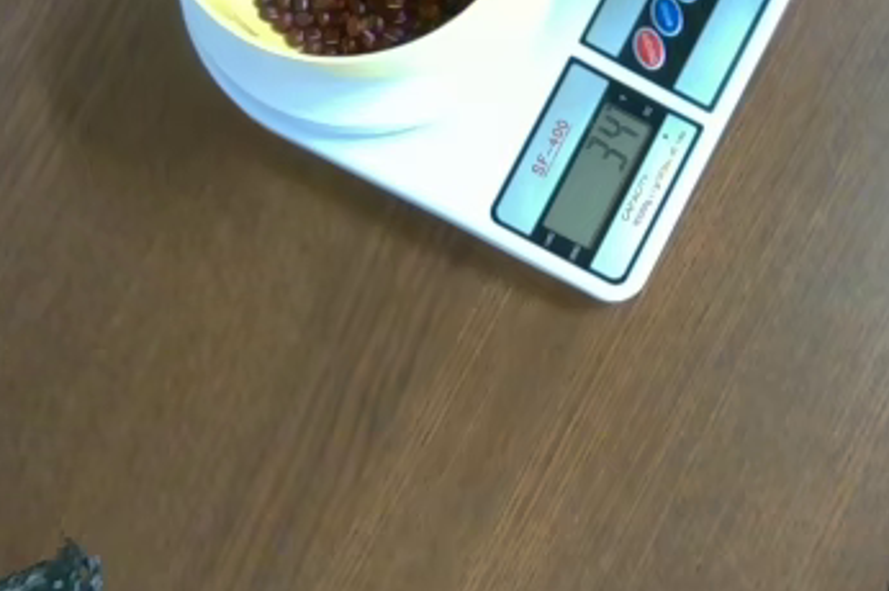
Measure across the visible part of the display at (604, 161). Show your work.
Real size ≈ 5.2 cm
Edge pixels: (564, 235), (631, 113)
Apparent size = √((631 − 564)² + (235 − 113)²) = 139 px
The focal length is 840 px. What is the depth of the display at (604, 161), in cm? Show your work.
Depth = focal length × real size ÷ apparent size = 840 × 5.2 ÷ 139 = 31.4 cm
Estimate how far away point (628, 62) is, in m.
0.31
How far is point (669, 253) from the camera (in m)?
0.32
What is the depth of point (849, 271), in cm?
31.6
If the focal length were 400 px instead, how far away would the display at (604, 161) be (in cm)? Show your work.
Depth = focal length × real size ÷ apparent size = 400 × 5.2 ÷ 139 = 15.0 cm
